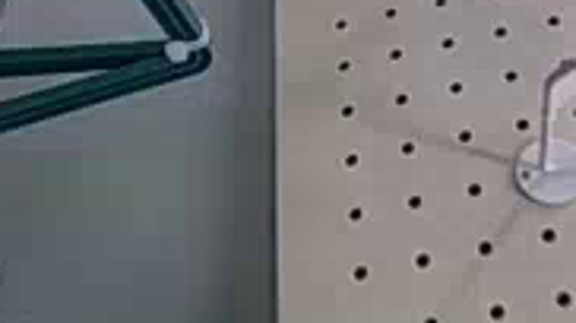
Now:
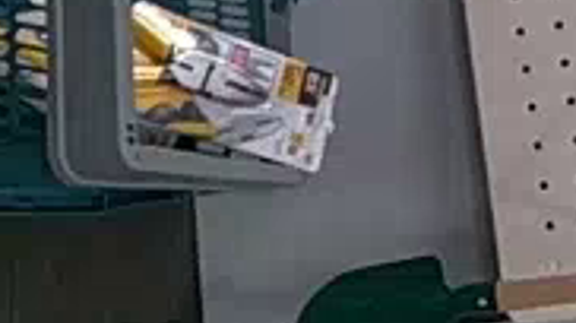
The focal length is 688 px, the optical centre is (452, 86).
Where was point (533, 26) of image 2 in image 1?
[375, 206]
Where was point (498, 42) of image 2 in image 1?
[321, 232]
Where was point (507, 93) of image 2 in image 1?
[329, 315]
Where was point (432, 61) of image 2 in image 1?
[233, 273]
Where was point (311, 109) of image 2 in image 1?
out of view
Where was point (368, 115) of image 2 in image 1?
out of view
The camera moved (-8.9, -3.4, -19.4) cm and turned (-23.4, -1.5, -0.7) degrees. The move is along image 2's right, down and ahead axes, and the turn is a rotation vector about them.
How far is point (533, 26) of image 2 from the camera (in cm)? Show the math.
Same point in image 1: (375, 206)
Lens distortion: small
Without the rotation = (375, 206) rotated by (23.4, 1.5, 0.7) degrees = (393, -80)
Disparity in x = 393 − 533 = -140 px
Pixels from centre = 393 − 452 = -59 px
Depth = (focal length × move right − pixels from centre × move ahead) ÷ disparity = (688 × (-8.9) − (-59) × (-19.4)) ÷ (-140) = (-6123.2 − 1144.6) ÷ (-140) = -7267.8 ÷ (-140) = 51.9 cm
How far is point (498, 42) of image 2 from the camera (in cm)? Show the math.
Same point in image 1: (321, 232)
Lens distortion: small
Without the rotation = (321, 232) rotated by (23.4, 1.5, 0.7) degrees = (340, -54)
Disparity in x = 340 − 498 = -158 px
Pixels from centre = 340 − 452 = -112 px
Depth = (focal length × move right − pixels from centre × move ahead) ÷ disparity = (688 × (-8.9) − (-112) × (-19.4)) ÷ (-158) = (-6123.2 − 2172.8) ÷ (-158) = -8296 ÷ (-158) = 52.5 cm
